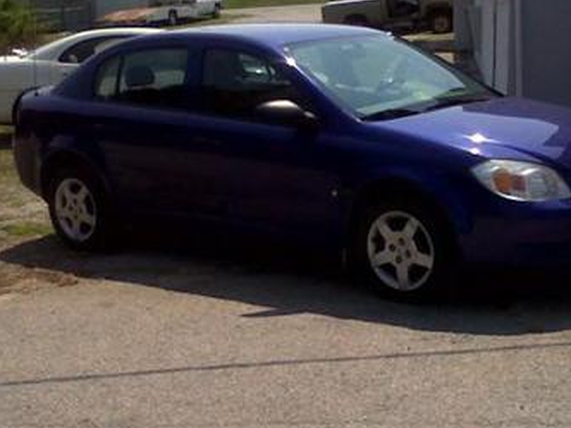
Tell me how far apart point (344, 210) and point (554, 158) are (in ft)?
4.28

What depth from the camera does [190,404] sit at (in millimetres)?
5809

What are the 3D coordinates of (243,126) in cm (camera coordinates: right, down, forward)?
(-27, -56, 796)

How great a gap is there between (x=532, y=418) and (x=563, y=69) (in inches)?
486

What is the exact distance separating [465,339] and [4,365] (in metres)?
2.47

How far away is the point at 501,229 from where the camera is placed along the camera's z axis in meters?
6.52

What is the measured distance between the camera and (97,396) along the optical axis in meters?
6.12

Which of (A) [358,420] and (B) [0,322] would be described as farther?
(B) [0,322]

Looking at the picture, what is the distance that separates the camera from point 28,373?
6621mm

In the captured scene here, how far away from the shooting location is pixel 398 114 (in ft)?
24.5

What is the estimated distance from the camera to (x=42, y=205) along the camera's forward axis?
12242mm

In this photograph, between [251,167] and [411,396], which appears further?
[251,167]

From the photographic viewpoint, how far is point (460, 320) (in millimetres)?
6644

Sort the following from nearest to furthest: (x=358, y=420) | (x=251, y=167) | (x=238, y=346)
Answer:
(x=358, y=420), (x=238, y=346), (x=251, y=167)

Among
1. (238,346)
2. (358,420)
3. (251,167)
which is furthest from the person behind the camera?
(251,167)

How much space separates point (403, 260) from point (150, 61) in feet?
8.78

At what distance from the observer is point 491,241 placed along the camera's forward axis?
6.56 meters

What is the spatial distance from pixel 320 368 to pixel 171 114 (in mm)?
2907

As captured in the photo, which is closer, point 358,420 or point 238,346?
point 358,420

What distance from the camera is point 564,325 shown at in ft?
21.0

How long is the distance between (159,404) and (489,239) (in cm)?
195

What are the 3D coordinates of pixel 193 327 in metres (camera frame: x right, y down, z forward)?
(-0.51, 0.64, 7.09)

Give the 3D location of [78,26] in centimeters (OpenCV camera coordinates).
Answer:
(-945, -858, 5805)
